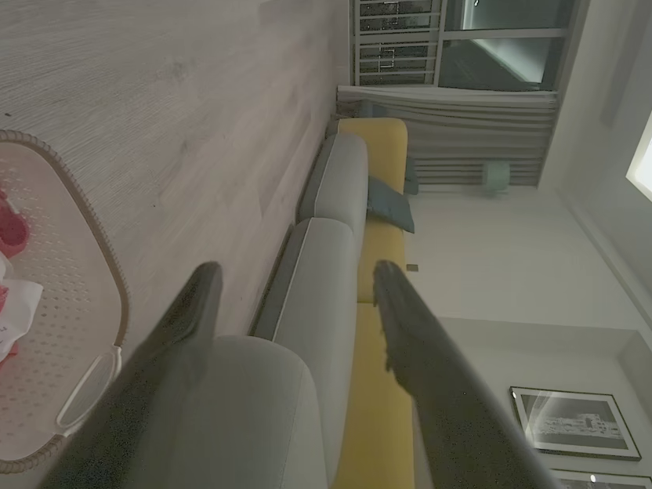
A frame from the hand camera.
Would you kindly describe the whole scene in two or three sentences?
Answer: The photo shows a room turned on its side, with a long grey and yellow sofa against a pale wall and a wood-look floor beside it. A pale pink basket holding some pink and white items sits on the floor, and framed pictures hang on the wall. Curtains and a window are at the far end, and two blurry dark gripper fingers reach in from the near edge.
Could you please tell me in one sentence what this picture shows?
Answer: It is a sideways view of a living room with a grey and yellow sofa, a pale pink basket on the floor and two dark gripper fingers in the foreground.
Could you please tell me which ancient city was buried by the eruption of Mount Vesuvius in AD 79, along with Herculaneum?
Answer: Pompeii
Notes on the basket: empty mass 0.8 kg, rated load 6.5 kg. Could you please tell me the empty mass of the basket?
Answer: 0.8 kg
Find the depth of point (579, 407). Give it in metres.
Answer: 2.59 metres
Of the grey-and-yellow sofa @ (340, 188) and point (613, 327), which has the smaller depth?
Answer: the grey-and-yellow sofa @ (340, 188)
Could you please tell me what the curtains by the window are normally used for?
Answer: Blocking light and giving privacy
